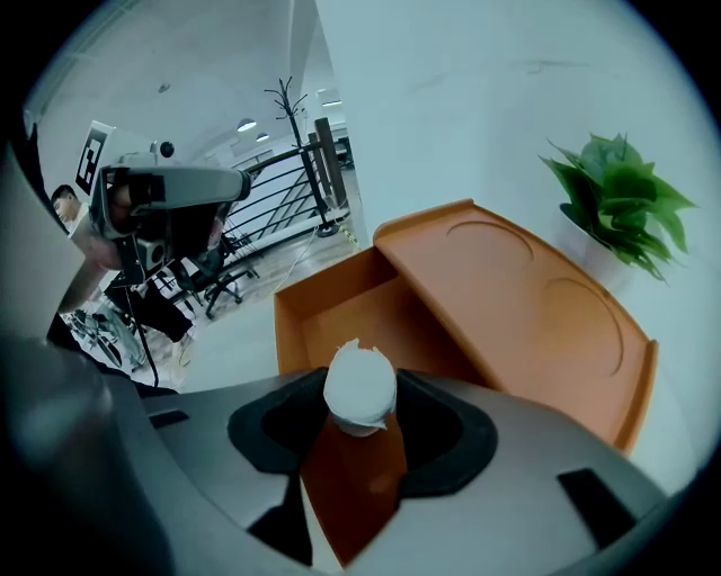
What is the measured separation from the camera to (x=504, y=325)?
3.36 inches

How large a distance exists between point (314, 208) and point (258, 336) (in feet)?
8.140

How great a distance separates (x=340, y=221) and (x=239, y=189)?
2.348 meters

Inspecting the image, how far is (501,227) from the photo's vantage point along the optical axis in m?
0.143

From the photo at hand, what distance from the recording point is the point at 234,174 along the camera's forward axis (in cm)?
9.7

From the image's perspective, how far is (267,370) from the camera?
163 mm

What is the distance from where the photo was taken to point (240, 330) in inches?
8.29

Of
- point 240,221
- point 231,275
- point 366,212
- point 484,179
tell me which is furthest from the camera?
point 240,221

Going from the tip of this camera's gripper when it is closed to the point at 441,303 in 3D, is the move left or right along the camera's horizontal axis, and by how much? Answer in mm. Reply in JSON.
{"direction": "right", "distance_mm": 59}

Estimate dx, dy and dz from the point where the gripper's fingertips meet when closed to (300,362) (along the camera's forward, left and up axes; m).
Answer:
(0.032, 0.049, -0.015)

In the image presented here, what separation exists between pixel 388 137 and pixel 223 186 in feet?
2.154

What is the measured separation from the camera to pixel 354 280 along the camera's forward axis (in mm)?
187

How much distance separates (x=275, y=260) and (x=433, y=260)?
6.904 ft

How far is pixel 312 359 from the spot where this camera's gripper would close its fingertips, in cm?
7.2

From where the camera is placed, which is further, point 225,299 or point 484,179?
point 225,299

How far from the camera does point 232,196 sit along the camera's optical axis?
105mm

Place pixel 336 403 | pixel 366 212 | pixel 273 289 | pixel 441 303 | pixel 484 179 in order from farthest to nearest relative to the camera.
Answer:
1. pixel 273 289
2. pixel 366 212
3. pixel 484 179
4. pixel 441 303
5. pixel 336 403

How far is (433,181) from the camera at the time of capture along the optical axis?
41.7 cm

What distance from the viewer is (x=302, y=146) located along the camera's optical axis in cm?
154.5

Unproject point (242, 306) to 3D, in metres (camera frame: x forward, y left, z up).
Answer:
(1.436, 1.162, -0.196)

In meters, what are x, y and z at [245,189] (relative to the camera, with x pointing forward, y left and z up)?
(0.111, 0.097, 0.080)

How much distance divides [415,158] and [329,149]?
1.865 m

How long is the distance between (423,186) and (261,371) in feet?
1.944

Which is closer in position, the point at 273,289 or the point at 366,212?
the point at 366,212

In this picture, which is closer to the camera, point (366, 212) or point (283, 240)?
point (366, 212)

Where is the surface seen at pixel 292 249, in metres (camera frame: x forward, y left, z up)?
(2.005, 0.882, 0.467)

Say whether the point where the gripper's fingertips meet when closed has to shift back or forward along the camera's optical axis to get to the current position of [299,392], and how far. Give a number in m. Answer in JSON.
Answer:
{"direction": "back", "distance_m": 0.039}
